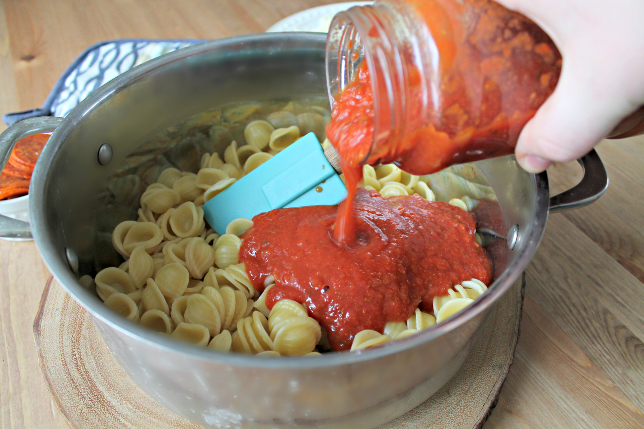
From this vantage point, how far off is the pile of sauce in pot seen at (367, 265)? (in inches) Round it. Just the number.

13

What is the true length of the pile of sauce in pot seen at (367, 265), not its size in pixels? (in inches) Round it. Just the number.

5

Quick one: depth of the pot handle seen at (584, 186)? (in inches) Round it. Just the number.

11

